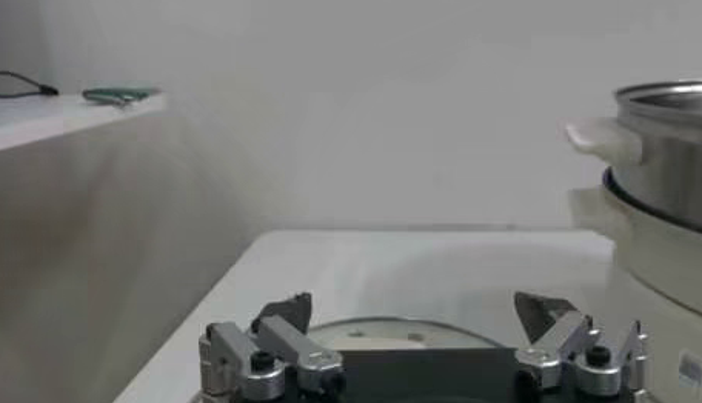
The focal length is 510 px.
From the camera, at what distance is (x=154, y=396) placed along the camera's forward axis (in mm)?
426

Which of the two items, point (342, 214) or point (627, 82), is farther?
point (342, 214)

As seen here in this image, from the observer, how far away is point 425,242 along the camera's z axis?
0.694m

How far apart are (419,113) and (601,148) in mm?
357

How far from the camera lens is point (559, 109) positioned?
0.656 m

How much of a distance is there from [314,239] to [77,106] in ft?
1.117

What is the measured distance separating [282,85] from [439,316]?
38.7 centimetres

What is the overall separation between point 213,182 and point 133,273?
8.56 inches

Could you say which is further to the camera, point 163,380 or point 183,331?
point 183,331

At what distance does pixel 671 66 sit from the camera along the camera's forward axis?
613 millimetres

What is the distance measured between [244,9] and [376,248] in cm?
36.7

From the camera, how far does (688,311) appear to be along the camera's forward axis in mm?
320

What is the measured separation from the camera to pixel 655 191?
329mm

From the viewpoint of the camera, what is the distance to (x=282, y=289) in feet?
1.935

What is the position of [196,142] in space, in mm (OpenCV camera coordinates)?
(-226, -87, 760)

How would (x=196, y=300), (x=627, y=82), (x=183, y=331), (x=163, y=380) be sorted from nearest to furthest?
(x=163, y=380) < (x=183, y=331) < (x=627, y=82) < (x=196, y=300)

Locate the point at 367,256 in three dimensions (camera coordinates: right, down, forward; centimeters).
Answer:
(2.2, 7.1, 66.8)

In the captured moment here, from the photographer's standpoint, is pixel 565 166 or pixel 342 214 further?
pixel 342 214

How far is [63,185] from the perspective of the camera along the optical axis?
0.816m

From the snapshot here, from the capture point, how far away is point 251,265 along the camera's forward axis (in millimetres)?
662

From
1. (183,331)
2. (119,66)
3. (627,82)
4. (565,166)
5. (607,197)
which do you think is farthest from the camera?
(119,66)

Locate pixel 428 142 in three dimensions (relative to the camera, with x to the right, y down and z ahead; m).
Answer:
(0.109, -0.083, 0.701)

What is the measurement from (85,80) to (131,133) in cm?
9.7
